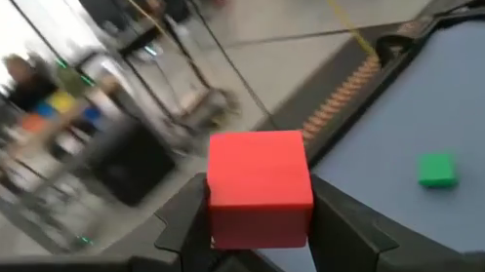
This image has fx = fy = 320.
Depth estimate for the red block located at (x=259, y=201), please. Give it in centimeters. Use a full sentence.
The distance from the camera to the red block located at (x=259, y=201) is 8.9 cm.

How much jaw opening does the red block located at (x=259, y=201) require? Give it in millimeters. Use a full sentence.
A grasp on the red block located at (x=259, y=201) requires a jaw opening of about 30 mm.

